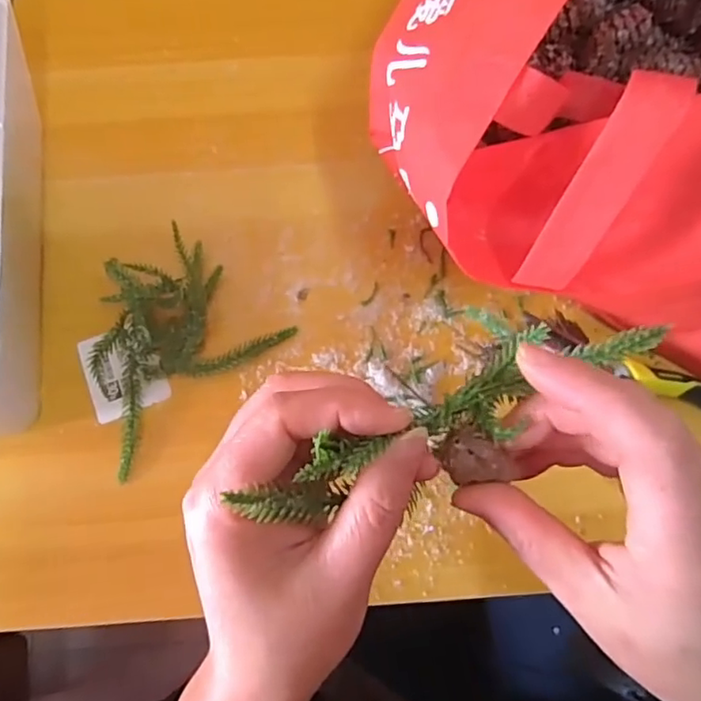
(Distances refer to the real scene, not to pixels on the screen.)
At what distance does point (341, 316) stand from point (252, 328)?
0.059 m

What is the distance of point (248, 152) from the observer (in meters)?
0.442

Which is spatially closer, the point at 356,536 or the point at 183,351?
the point at 356,536

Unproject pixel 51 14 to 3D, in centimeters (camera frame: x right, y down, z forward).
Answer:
(-23.6, -26.5, 47.3)

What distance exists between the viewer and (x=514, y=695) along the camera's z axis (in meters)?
0.378

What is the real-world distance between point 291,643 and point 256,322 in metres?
0.245

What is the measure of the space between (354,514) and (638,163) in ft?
0.562

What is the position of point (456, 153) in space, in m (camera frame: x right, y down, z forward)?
(0.044, -0.082, 0.250)

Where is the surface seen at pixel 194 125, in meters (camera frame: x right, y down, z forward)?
(-0.116, -0.168, 0.447)

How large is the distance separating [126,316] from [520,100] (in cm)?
25.3

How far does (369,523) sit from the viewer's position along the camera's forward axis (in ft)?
0.597

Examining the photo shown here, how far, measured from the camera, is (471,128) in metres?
0.249

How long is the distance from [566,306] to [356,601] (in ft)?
0.916

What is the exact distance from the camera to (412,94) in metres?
0.278

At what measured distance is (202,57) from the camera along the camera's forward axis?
1.536ft

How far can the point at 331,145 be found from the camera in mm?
440

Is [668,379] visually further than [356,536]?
Yes

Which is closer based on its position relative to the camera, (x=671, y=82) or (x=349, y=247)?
(x=671, y=82)

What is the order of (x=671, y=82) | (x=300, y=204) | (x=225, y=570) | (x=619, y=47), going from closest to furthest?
(x=225, y=570) < (x=671, y=82) < (x=619, y=47) < (x=300, y=204)

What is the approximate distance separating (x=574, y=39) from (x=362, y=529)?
0.332 meters

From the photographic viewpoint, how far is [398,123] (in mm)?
283

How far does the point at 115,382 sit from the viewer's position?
1.285 ft

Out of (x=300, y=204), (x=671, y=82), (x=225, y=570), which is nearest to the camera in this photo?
(x=225, y=570)
